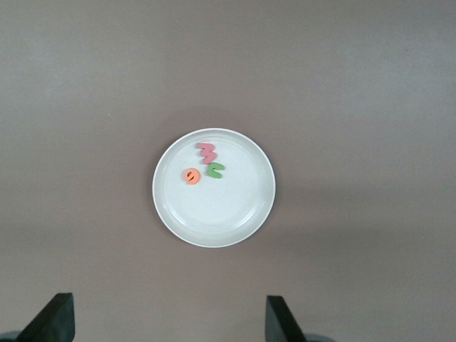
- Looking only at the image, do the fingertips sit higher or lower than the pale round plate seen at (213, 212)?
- lower
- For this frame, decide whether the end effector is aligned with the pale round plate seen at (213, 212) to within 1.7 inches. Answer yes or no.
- no
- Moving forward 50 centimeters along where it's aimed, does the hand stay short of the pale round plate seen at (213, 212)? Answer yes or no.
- no
